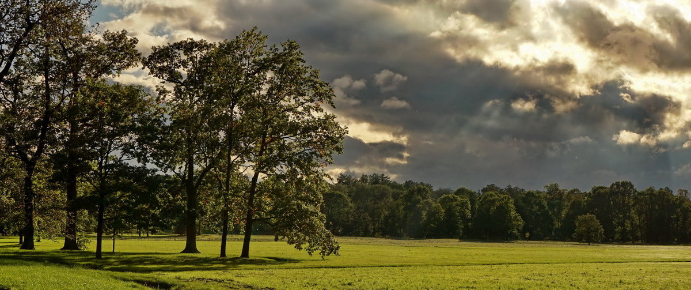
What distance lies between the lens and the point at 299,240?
47031 mm

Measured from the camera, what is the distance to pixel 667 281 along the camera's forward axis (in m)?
32.4

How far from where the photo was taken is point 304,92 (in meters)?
48.8

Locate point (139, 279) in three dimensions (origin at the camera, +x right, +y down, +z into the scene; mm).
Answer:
(-11618, 7583, 28469)

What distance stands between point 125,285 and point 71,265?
12956mm

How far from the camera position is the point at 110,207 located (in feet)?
134

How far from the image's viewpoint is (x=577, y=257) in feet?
209

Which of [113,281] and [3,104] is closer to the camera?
[113,281]

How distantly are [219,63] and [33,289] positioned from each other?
29965 millimetres

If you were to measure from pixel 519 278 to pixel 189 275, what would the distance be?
21653mm

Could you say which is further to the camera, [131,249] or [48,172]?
[131,249]

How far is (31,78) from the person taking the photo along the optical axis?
45875 mm

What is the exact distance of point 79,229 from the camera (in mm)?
49625

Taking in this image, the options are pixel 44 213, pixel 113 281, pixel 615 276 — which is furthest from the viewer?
pixel 44 213

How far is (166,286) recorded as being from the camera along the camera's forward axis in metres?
27.0

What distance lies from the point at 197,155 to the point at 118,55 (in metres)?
12.1

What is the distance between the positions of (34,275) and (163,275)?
7.73m

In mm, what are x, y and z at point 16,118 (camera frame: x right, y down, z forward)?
(-27093, -2185, 41719)

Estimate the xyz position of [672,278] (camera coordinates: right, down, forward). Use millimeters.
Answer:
(21922, 8946, 33875)

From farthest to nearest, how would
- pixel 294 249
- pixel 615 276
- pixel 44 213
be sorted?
1. pixel 294 249
2. pixel 44 213
3. pixel 615 276

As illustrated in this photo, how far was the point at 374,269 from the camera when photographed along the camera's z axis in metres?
39.2

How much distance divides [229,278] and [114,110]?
17.0 metres
